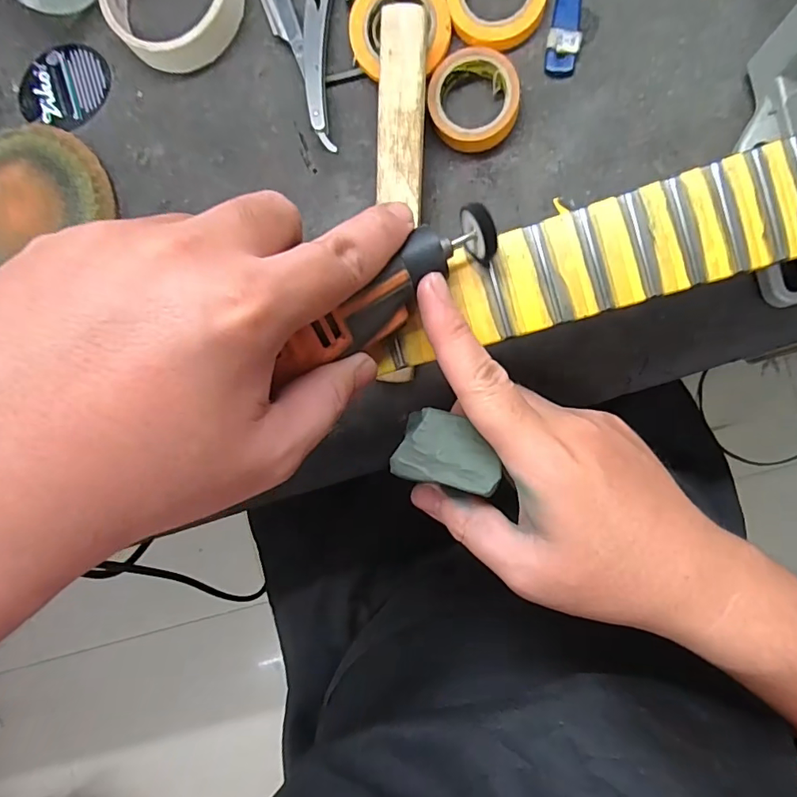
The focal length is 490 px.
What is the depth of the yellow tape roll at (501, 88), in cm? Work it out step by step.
Edge pixels: (473, 47), (473, 154)
Actual size ≈ 6.3 cm
Size in the image = 154 - 47 = 107 px
Depth = focal length · actual size / size in the image = 490 · 6.3 / 107 = 28.9 cm
